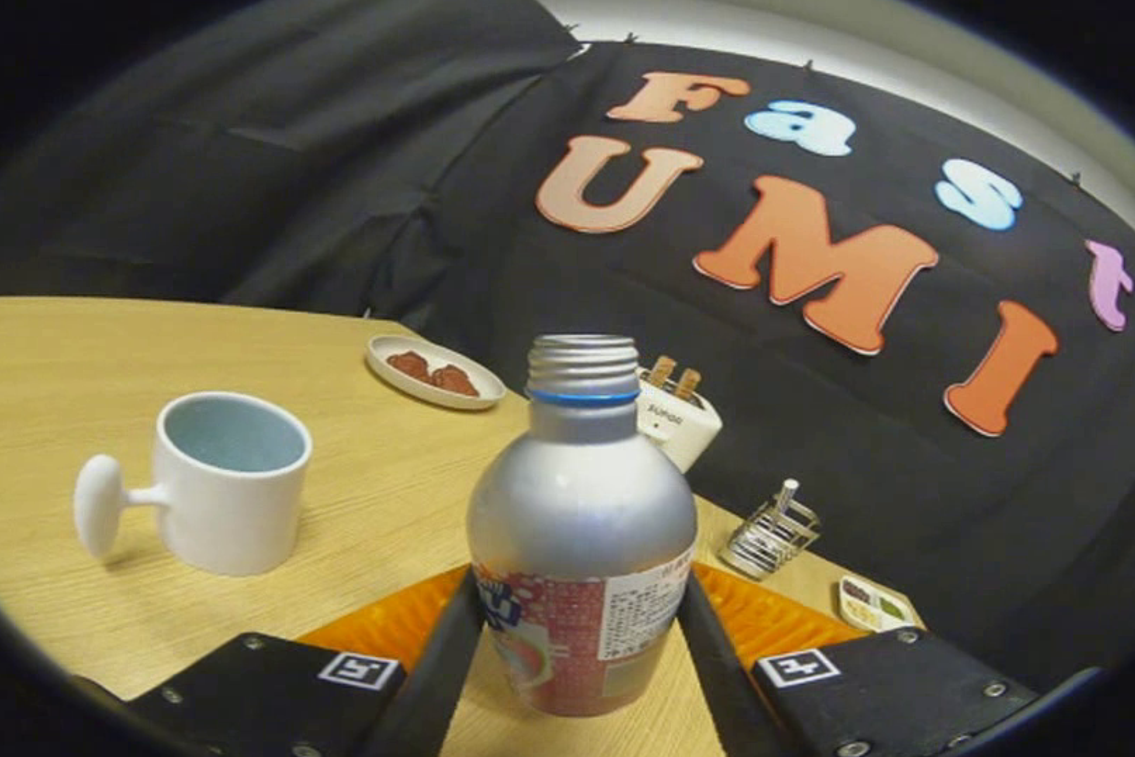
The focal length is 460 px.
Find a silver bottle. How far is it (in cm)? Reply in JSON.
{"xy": [580, 519], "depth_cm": 10.0}
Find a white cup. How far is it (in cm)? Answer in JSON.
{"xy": [232, 484], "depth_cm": 13.6}
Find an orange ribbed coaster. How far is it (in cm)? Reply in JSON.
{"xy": [781, 618], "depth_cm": 10.0}
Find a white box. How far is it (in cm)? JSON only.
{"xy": [678, 418], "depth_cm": 47.4}
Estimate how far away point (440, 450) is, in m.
0.43
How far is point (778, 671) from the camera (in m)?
0.07
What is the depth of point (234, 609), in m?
0.15
